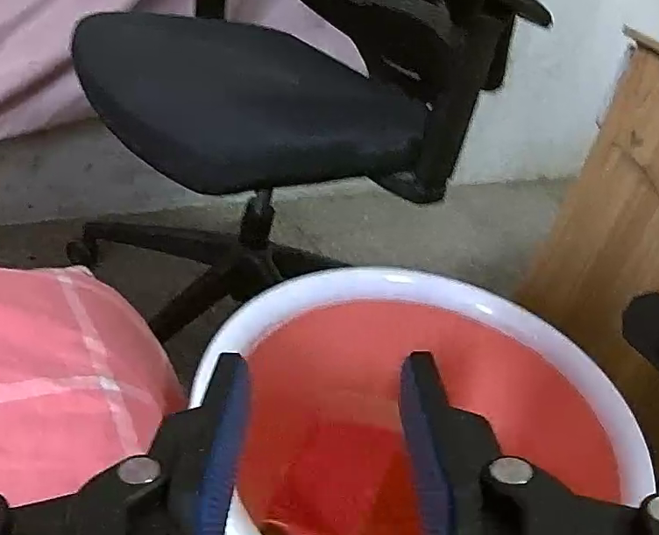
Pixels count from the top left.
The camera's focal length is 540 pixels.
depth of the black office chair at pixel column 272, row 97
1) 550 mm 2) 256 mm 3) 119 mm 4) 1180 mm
1
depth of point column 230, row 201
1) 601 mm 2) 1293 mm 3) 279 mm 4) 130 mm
2
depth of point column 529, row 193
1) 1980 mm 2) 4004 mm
1
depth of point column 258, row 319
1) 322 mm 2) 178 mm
1
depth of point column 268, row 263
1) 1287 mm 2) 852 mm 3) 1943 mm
2
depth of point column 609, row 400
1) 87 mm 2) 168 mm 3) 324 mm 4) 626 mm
3
